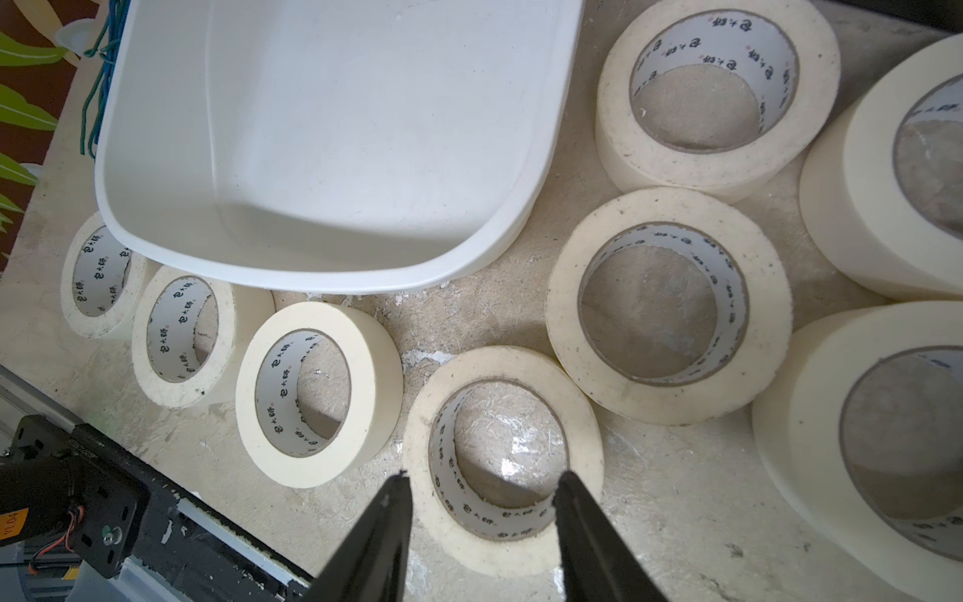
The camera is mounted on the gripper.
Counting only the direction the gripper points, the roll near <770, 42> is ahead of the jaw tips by 16.2cm.
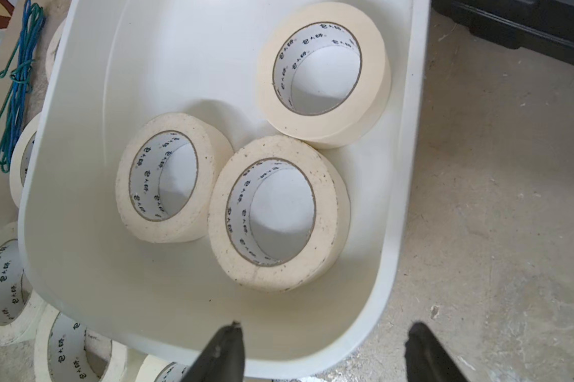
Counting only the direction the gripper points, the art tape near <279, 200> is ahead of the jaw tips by 19.8cm.
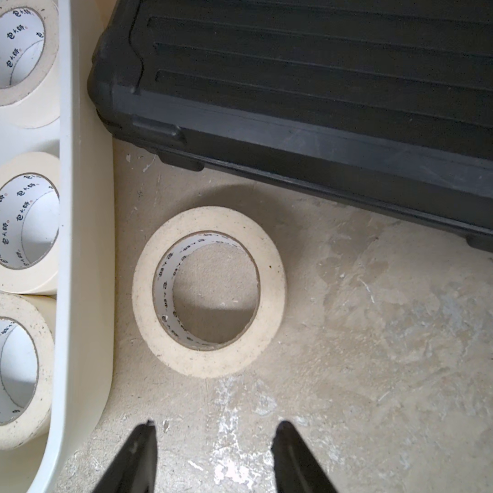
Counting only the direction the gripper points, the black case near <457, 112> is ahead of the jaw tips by 11.0cm.
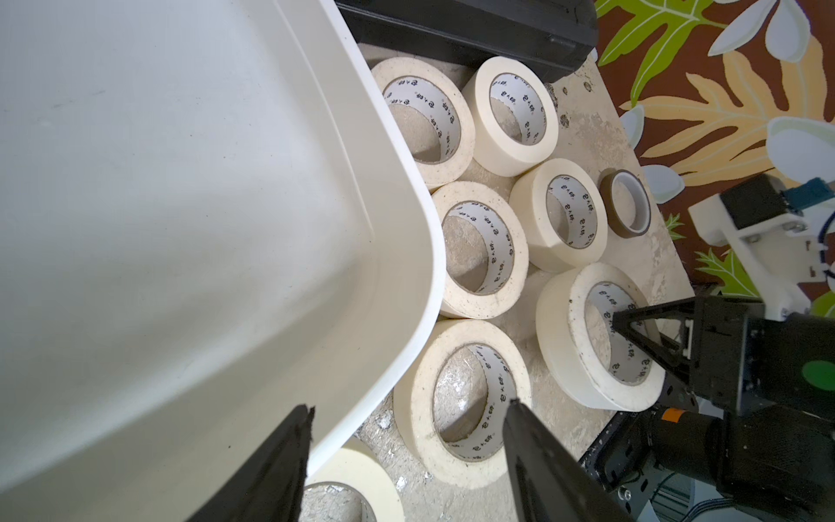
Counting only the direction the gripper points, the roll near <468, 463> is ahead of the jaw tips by 6.8cm.
